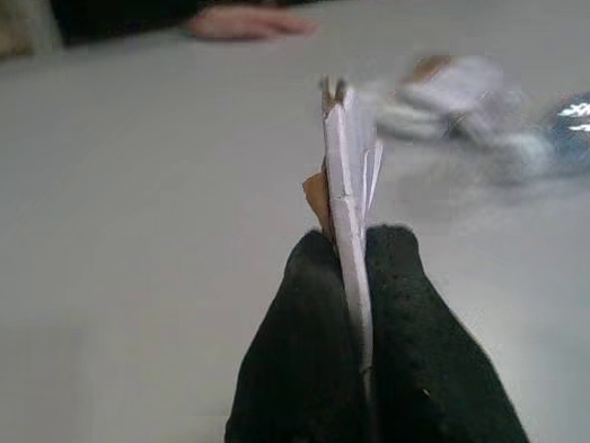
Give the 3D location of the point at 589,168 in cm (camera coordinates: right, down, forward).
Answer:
(20.2, -3.6, 30.9)

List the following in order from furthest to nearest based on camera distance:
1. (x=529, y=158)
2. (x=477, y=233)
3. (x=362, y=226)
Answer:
1. (x=529, y=158)
2. (x=477, y=233)
3. (x=362, y=226)

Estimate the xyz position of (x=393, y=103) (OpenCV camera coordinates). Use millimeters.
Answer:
(79, -95, 366)

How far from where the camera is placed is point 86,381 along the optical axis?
18.3 cm

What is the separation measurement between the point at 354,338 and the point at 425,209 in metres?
0.221

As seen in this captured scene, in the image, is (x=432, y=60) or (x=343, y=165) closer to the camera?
(x=343, y=165)

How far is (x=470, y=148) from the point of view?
0.339m

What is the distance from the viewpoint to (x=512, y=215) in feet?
0.884

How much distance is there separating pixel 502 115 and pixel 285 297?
0.369m

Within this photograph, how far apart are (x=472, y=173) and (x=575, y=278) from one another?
107 mm

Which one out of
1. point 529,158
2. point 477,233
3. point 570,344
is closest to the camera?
point 570,344

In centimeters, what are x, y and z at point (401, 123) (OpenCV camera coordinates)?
(8.3, -7.7, 35.8)

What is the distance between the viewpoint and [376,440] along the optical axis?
6.4 centimetres

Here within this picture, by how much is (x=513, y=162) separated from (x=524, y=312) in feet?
0.484

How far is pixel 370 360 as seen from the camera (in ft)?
0.221

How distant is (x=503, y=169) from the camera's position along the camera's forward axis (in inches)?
12.24

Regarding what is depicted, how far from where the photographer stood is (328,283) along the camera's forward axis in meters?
0.070

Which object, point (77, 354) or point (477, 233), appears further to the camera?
point (477, 233)

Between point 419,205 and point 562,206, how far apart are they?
0.087 meters

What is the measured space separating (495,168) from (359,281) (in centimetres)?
27.5

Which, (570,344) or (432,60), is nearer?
(570,344)

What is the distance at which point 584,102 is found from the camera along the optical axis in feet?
0.972

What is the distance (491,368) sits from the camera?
65 millimetres
